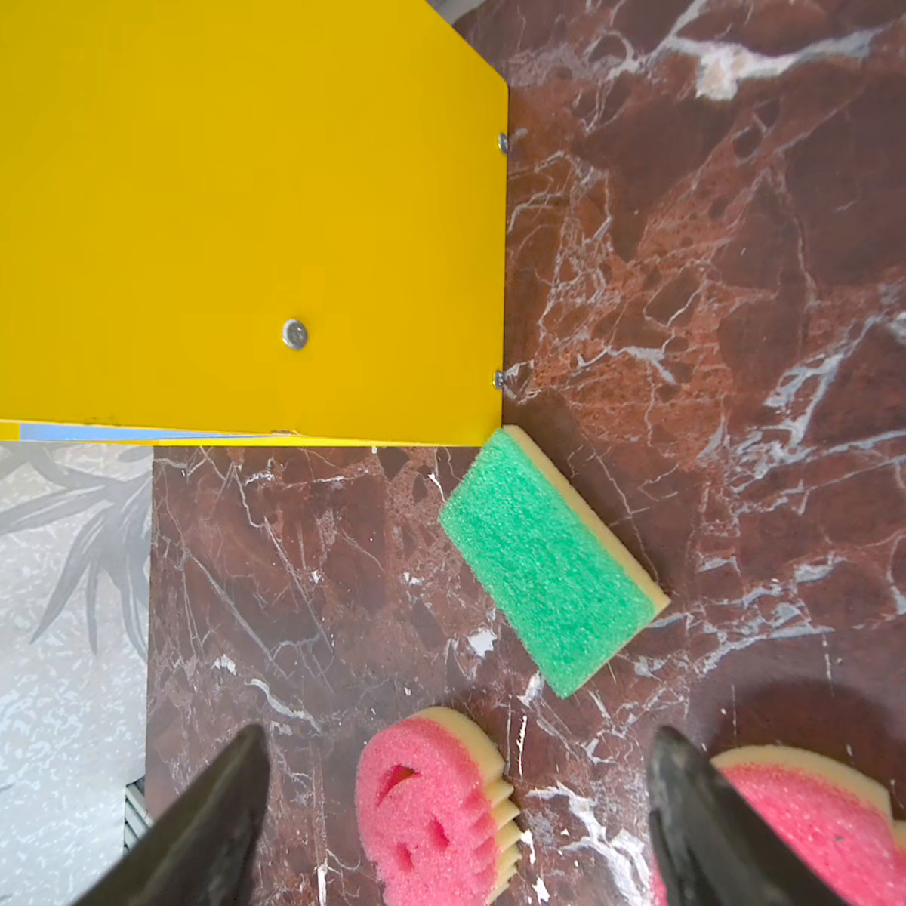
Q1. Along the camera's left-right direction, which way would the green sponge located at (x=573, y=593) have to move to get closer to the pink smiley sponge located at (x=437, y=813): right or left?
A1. left

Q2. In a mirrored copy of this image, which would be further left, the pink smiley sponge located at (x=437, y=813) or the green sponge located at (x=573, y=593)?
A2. the green sponge

